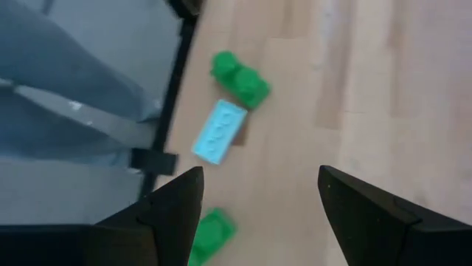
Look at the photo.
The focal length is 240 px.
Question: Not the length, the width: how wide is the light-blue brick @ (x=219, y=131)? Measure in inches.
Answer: 1.4in.

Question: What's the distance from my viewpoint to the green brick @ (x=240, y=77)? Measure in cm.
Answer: 23.4cm.

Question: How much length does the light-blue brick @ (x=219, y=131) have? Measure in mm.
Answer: 67mm.

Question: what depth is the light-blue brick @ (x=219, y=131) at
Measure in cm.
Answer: 25.1cm.

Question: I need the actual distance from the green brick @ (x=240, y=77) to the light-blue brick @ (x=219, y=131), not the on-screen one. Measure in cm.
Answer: 6.0cm.

